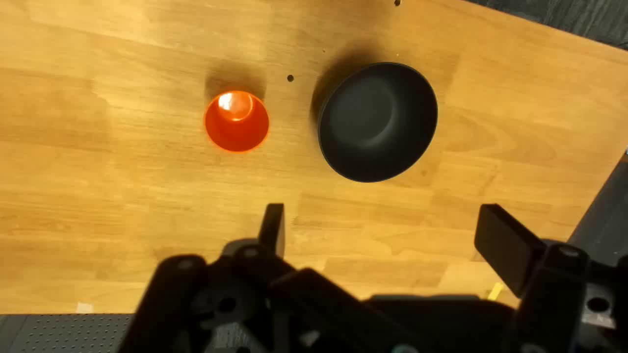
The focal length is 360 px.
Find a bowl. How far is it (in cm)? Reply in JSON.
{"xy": [378, 122], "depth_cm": 55.9}
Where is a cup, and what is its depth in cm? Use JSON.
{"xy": [236, 120], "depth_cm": 50.5}
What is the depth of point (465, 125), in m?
0.596
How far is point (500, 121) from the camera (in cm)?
60.8
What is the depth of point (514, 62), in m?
0.562
